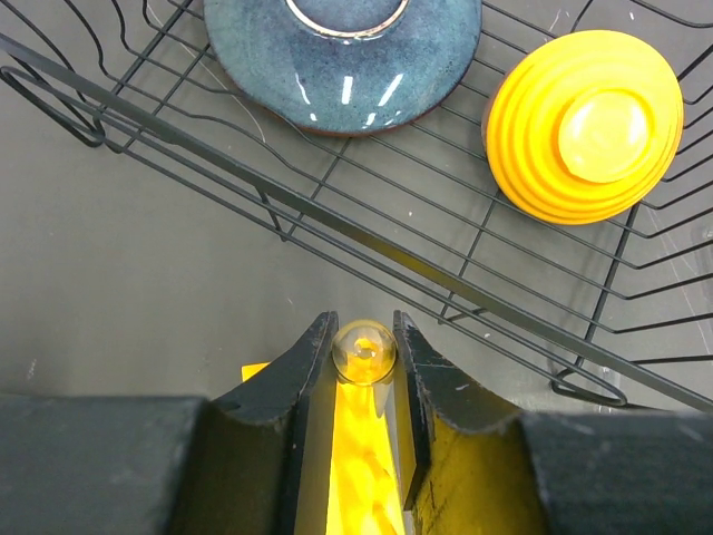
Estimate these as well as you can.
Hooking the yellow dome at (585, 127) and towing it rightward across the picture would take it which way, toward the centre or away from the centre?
Away from the centre.
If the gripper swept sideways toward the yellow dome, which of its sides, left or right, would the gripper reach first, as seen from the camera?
Left.
